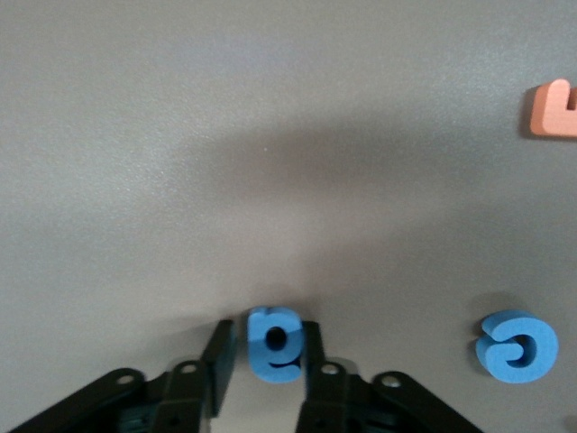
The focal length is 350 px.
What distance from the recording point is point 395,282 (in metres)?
0.154

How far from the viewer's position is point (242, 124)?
141 mm

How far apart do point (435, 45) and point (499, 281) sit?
0.104 metres

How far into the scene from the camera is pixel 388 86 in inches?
5.50

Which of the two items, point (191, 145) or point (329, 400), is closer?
point (329, 400)

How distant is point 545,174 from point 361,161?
0.079 metres

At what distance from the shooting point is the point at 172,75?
13.8 centimetres

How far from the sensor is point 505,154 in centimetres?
14.5

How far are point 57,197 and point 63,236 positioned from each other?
0.056ft

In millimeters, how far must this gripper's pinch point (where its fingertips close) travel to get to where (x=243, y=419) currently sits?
35

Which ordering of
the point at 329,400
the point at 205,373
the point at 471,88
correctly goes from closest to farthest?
1. the point at 329,400
2. the point at 205,373
3. the point at 471,88

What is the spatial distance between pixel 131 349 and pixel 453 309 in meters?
0.147

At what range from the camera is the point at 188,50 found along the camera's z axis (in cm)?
13.6

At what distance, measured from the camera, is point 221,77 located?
5.44 inches

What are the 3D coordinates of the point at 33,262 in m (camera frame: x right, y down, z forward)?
(-0.112, 0.018, 0.150)

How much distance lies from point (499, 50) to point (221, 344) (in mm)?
160

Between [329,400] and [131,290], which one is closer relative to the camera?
[329,400]

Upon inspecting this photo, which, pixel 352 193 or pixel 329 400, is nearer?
pixel 329 400

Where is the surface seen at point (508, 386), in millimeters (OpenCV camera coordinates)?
(102, 78, 163)

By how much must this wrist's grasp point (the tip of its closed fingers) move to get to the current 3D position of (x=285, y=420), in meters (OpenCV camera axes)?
(0.007, 0.033, 0.001)

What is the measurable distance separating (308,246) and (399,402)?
70 mm

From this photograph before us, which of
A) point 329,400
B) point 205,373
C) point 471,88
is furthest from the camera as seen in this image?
point 471,88

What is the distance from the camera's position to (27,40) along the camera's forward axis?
0.135 metres

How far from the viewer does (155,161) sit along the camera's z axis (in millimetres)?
143

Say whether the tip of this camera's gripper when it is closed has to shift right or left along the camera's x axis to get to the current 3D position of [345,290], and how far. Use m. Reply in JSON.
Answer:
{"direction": "right", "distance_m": 0.034}

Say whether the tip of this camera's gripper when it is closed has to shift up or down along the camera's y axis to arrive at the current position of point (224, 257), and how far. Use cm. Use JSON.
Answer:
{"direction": "up", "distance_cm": 4.6}

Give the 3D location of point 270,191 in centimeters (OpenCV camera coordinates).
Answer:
(-0.9, -1.2, 14.6)
